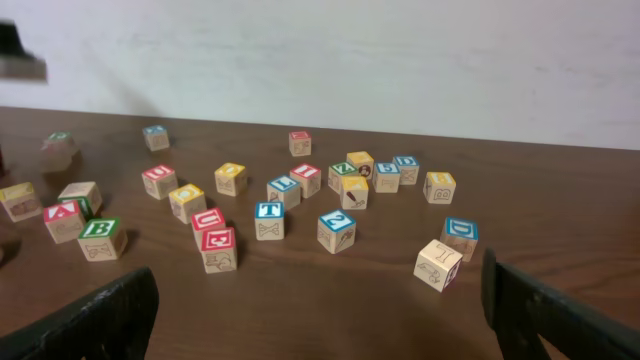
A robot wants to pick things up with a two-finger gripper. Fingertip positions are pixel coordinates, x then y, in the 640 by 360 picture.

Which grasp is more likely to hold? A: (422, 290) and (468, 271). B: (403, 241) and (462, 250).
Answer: A

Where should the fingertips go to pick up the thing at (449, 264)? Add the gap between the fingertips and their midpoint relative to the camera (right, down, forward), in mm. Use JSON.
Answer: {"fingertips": [[403, 265], [467, 277]], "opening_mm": 61, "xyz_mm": [114, 90, 314]}

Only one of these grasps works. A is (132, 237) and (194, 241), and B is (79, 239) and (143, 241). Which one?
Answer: B

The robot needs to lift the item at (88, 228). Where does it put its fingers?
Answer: [[62, 264], [148, 237]]

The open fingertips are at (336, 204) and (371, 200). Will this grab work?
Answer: Yes

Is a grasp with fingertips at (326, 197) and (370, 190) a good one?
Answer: Yes

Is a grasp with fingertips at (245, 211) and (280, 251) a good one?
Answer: Yes

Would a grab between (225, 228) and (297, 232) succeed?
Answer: No

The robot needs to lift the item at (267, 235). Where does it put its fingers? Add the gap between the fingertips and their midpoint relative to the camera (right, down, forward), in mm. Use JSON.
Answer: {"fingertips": [[246, 227], [294, 227]], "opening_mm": 52, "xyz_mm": [-52, 54, 362]}

